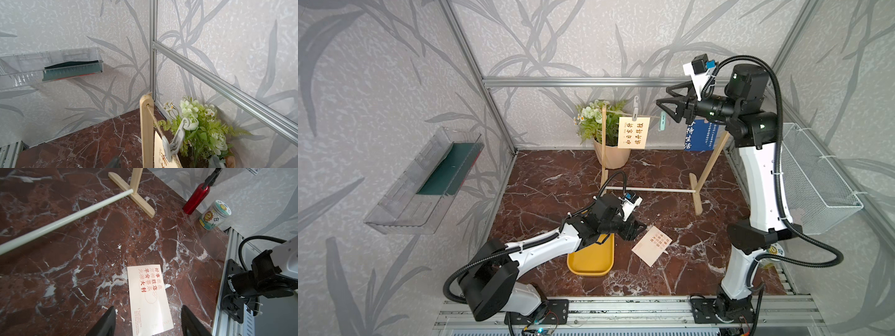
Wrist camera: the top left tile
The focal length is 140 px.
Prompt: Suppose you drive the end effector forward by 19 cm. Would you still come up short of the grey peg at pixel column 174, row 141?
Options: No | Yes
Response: No

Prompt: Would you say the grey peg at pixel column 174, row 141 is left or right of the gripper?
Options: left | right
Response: right

